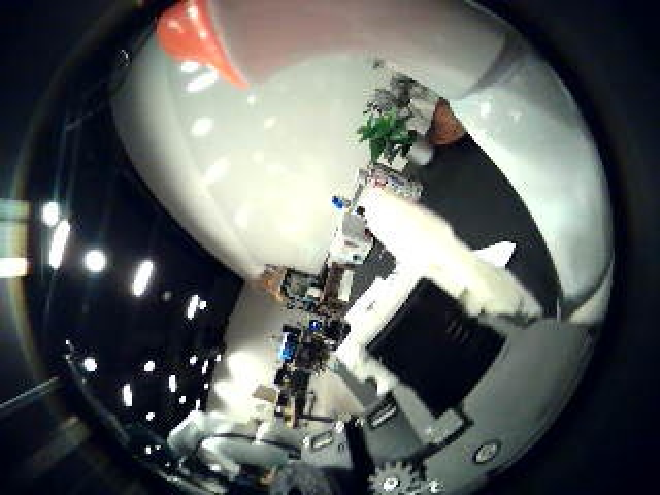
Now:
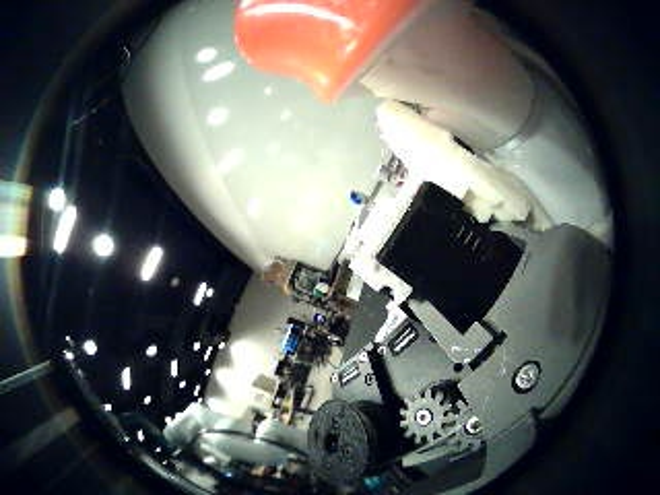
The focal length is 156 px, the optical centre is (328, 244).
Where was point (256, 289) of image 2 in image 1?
[249, 299]
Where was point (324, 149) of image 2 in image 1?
[307, 157]
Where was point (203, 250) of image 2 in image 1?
[193, 262]
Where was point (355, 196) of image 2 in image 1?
[337, 201]
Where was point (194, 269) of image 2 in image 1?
[185, 282]
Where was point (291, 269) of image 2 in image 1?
[282, 276]
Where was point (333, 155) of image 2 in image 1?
[315, 162]
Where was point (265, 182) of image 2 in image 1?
[251, 191]
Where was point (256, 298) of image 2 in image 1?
[250, 308]
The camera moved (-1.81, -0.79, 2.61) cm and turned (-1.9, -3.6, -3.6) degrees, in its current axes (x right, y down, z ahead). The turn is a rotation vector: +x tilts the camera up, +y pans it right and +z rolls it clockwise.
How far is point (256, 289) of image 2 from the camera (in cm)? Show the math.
In image 1: (249, 299)
Lens distortion: too large to triangulate
Estimated depth ≈ 604.4 cm
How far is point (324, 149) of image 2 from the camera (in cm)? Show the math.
In image 1: (307, 157)
Lens distortion: too large to triangulate
Estimated depth ≈ 72.8 cm
